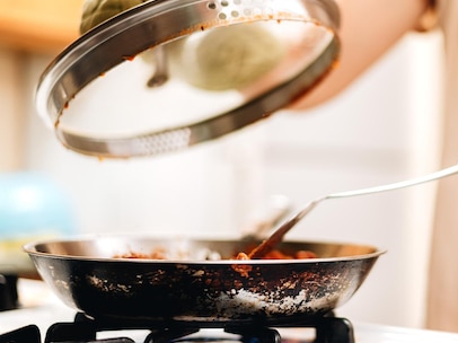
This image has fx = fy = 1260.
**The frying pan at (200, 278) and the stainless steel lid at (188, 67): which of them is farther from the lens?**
the stainless steel lid

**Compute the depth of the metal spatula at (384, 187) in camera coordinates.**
94.5cm

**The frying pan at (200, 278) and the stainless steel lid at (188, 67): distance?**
22.9cm

